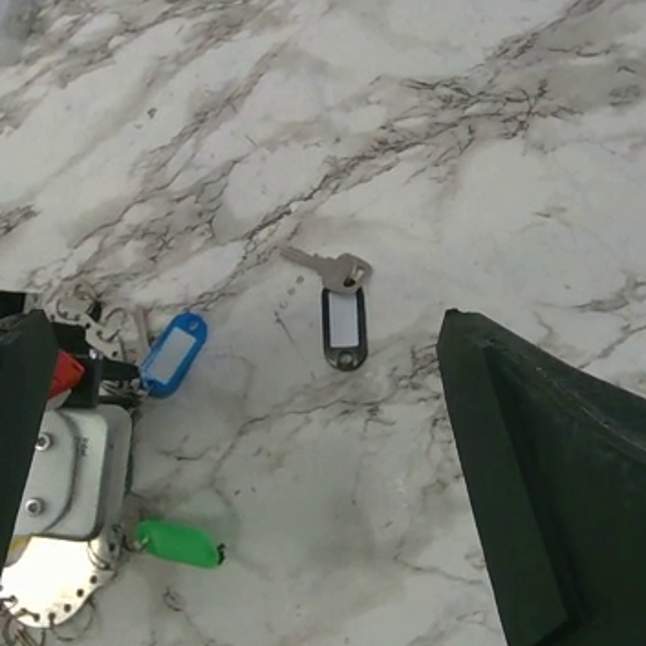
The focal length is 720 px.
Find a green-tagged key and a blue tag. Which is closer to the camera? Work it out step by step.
Green-tagged key: pixel (180, 544), depth ≈ 35.0 cm
Blue tag: pixel (172, 354), depth ≈ 39.5 cm
Compare the depths: 35.0 < 39.5
Closer to the camera: green-tagged key
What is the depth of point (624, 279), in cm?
32.5
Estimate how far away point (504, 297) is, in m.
0.34
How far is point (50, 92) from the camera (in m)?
0.53
